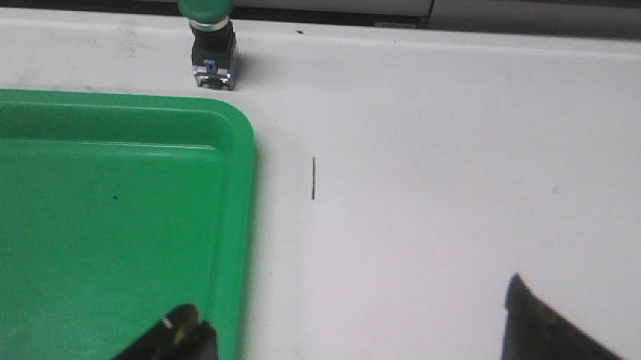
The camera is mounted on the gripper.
Cropping away the half of the image with the part of the green tray near (124, 189), which half would be kept, right or left? -> Right
In a left-right flipped copy of this image, is the gripper to the right or left of the green button near (204, 2)? -> Left
A hand reaching in from which edge of the photo is more likely to knock the green tray near (124, 189), left or right? -> Left
Drag the green button near (204, 2) horizontally toward the nearest side edge of the frame. Which of its sides is at the front, left or right? -> Left
